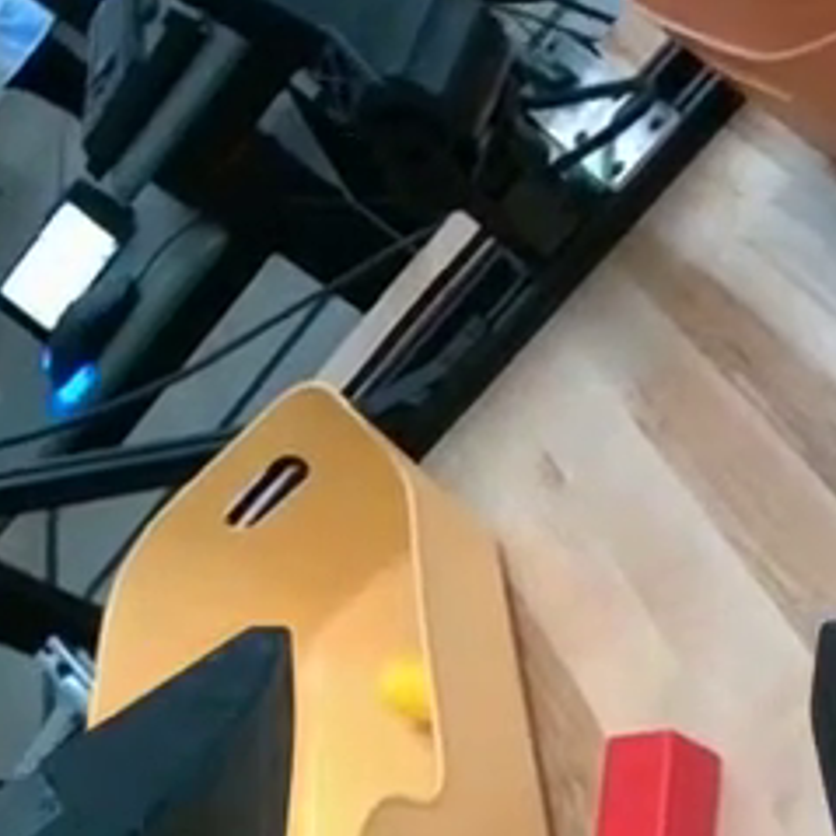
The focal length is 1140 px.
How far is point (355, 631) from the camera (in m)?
0.616
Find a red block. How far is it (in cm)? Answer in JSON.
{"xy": [652, 823], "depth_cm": 38.5}
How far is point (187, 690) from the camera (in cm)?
8.8
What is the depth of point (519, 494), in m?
0.578
